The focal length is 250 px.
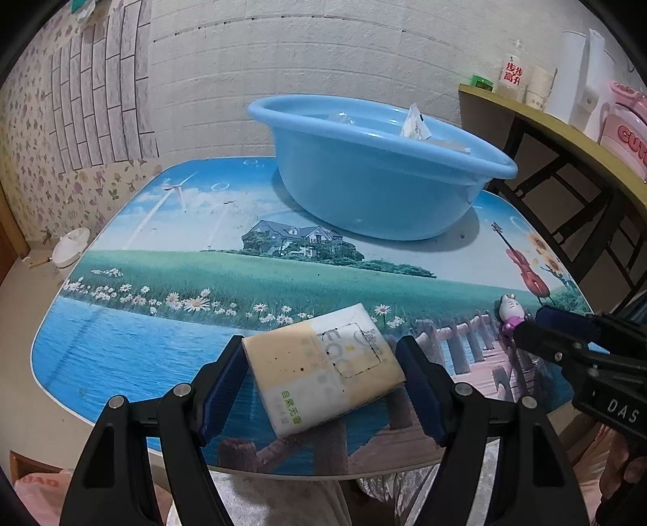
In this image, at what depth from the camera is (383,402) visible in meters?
0.111

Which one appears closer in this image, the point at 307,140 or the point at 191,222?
the point at 307,140

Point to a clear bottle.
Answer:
(512, 73)

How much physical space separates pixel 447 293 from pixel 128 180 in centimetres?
101.7

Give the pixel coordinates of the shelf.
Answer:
(565, 128)

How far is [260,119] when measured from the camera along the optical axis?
5.42 inches

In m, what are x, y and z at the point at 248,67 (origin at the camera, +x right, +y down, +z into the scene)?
(-0.193, -0.535, 0.458)

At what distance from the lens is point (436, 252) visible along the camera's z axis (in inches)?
8.08

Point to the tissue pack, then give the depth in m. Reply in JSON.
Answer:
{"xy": [323, 368], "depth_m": 0.099}

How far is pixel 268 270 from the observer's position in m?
0.169

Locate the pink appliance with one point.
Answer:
(626, 134)

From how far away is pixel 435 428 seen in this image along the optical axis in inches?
2.53

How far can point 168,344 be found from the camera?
0.119m

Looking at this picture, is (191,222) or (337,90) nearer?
(191,222)

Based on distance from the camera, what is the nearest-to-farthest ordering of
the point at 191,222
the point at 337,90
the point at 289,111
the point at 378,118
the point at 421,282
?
1. the point at 421,282
2. the point at 191,222
3. the point at 289,111
4. the point at 378,118
5. the point at 337,90

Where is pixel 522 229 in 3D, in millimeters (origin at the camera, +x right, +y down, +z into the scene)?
(303, -68, 284)

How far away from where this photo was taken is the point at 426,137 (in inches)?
10.72

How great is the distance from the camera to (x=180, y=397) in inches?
2.58

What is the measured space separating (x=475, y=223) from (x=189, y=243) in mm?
309

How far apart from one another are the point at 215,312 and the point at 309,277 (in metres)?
0.066

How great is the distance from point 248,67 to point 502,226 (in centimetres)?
67.1
